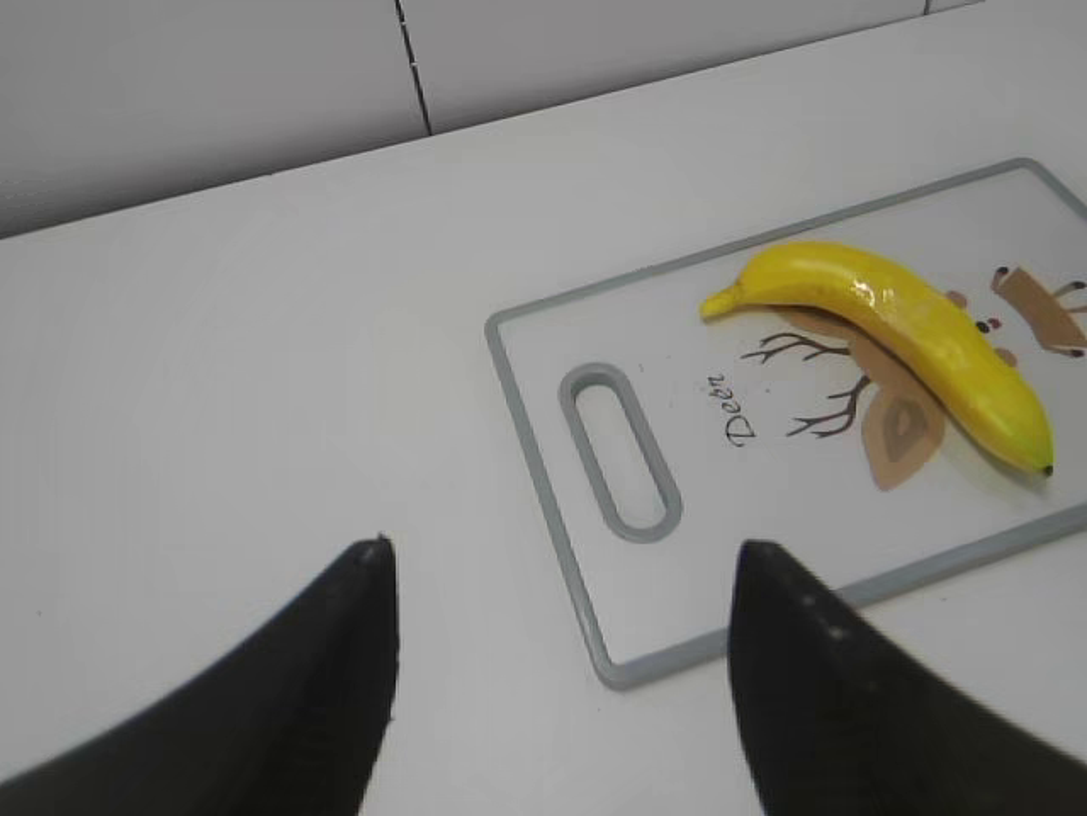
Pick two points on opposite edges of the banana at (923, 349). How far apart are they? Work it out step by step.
Actual size ≈ 16.1 cm
Edges: (745, 265), (1041, 406)
Apparent size = sqrt((1041 - 745)^2 + (406 - 265)^2) = 328 px
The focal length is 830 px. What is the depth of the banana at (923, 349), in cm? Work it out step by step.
Distance from the camera = focal length * actual size / apparent size = 830 * 16.1 / 328 = 40.7 cm
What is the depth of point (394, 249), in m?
0.55
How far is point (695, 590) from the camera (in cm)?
38.7
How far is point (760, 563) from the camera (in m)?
0.11
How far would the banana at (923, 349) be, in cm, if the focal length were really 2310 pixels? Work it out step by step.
Distance from the camera = focal length * actual size / apparent size = 2310 * 16.1 / 328 = 113.4 cm
